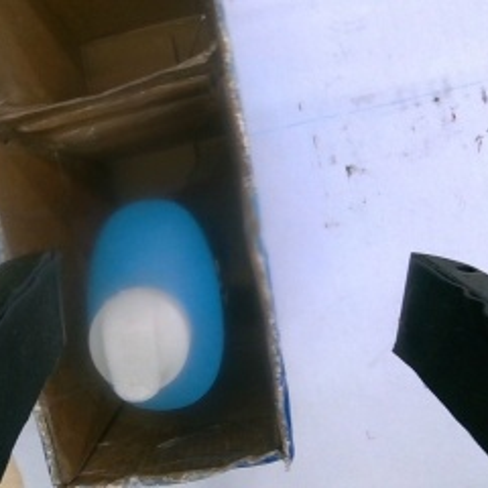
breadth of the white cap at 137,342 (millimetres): 32
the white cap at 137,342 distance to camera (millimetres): 134
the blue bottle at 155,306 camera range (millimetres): 141
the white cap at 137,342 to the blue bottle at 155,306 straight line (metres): 0.013
